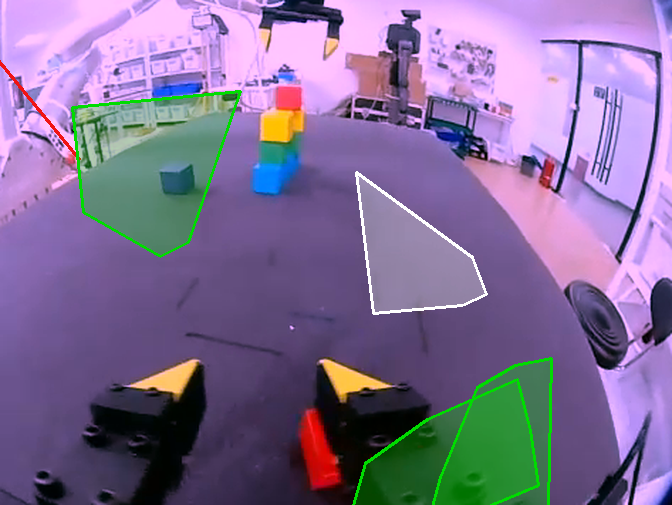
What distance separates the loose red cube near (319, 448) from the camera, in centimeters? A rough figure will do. It's roughly 10 cm from the lens.
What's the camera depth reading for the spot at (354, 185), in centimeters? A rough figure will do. 38 cm from the camera.
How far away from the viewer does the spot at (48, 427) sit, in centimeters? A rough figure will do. That's 8 cm.
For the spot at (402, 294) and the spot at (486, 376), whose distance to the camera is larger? That would be the spot at (402, 294).
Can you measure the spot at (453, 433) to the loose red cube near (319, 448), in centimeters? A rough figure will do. 8 cm or so.
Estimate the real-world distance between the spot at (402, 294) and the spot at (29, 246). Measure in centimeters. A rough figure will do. Straight line: 37 cm.
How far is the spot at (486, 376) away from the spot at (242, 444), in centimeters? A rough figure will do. Approximately 15 cm.
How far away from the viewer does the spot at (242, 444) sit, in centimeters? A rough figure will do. About 11 cm.
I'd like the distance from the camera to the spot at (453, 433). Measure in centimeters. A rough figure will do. Depth: 13 cm.
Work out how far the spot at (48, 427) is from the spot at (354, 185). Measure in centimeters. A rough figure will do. I'd say 39 cm.
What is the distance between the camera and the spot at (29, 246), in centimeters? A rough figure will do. Close to 19 cm.
